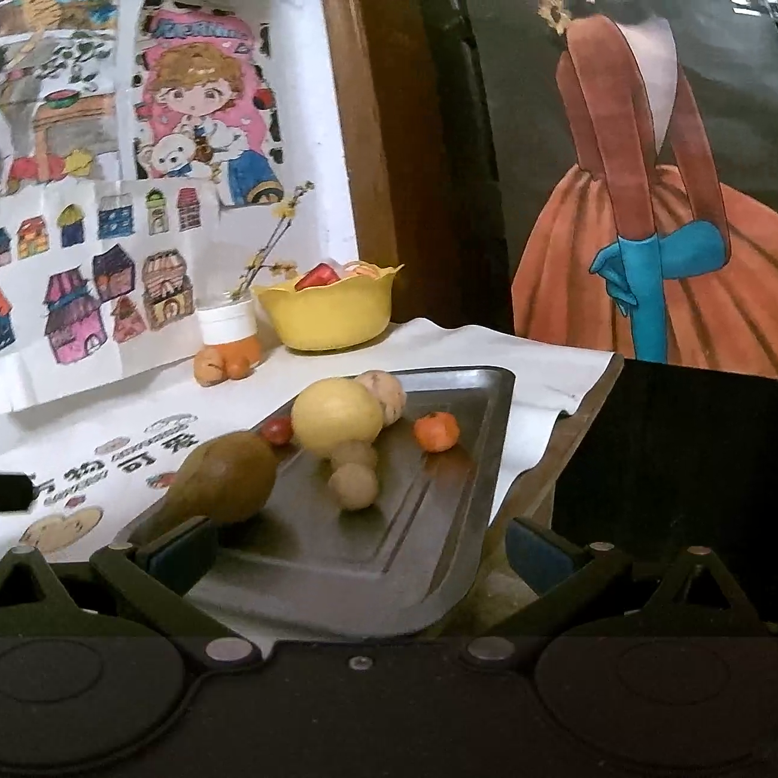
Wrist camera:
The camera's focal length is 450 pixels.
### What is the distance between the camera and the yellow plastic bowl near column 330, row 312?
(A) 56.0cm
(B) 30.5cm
(A) 56.0cm

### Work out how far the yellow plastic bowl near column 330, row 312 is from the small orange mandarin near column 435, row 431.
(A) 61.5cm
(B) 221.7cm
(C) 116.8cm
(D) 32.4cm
(D) 32.4cm

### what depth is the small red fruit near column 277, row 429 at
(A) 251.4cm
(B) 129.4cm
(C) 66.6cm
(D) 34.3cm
(D) 34.3cm

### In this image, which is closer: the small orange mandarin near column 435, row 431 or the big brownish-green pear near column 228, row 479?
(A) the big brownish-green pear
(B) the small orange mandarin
(A) the big brownish-green pear

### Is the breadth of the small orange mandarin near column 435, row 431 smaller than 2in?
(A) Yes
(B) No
(A) Yes

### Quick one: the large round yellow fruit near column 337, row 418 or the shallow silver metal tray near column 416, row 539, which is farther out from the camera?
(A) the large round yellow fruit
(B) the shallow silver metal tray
(A) the large round yellow fruit

